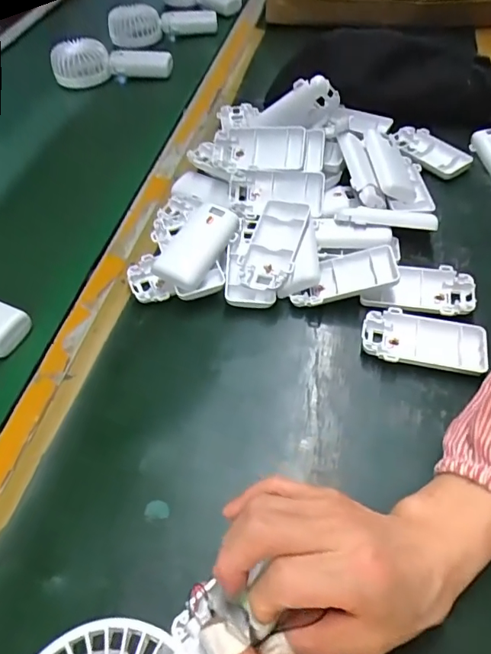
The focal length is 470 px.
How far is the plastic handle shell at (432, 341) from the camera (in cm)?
37.7
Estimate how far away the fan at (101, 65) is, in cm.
74.2
